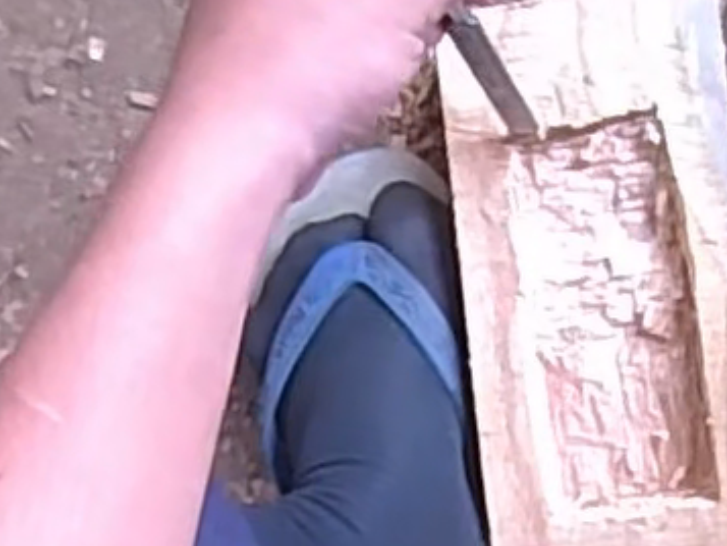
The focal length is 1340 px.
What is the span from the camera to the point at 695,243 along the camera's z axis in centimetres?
51.7

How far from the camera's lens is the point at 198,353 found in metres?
0.331

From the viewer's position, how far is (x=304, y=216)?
596 millimetres

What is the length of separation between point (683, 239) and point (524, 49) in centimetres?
10.0

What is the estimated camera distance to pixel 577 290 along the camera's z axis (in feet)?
1.794

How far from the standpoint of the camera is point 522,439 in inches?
20.94

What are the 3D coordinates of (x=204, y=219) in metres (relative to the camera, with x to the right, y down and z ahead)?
(-0.037, -0.013, 0.338)

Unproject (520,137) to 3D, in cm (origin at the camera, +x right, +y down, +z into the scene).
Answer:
(6.4, -5.5, 53.9)

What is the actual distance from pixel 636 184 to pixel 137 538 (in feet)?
0.959

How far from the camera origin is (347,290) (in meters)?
0.563

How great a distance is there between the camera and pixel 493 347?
53.6 centimetres

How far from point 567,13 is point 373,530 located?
0.216m

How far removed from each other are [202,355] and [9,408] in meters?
0.045

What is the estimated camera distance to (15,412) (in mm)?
311

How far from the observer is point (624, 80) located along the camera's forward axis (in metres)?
0.526

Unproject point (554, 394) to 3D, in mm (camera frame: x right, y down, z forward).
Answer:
(79, 50, 548)
